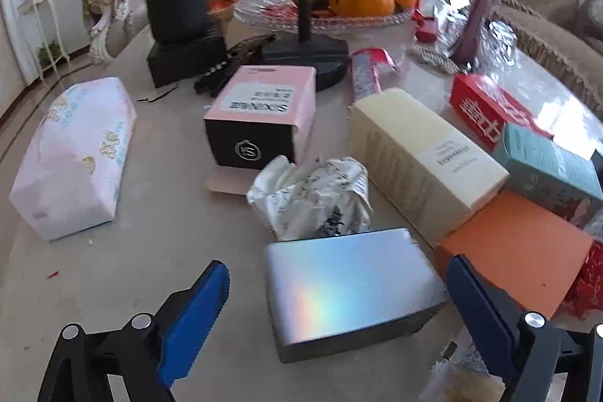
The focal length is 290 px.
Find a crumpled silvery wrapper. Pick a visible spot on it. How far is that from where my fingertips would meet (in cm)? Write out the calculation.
Where the fingertips would meet: at (336, 262), depth ≈ 13.1 cm
Crumpled silvery wrapper: at (312, 197), depth ≈ 13.3 cm
Forward = object depth − fingertip depth = 13.3 − 13.1 = 0.2 cm
Right of the fingertips ≈ -1.1 cm
Down from the fingertips ≈ -3.0 cm
Distance = √(forward² + right² + down²) = √(0.2² + (-1.1)² + (-3.0)²) = 3.2 cm
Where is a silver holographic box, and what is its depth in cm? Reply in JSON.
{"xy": [351, 285], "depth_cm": 10.4}
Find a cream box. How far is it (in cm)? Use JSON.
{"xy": [426, 159], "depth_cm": 14.1}
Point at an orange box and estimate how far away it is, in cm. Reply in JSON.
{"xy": [514, 253], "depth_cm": 11.6}
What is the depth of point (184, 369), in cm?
6.4
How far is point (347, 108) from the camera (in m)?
0.246
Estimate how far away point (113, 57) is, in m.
0.868
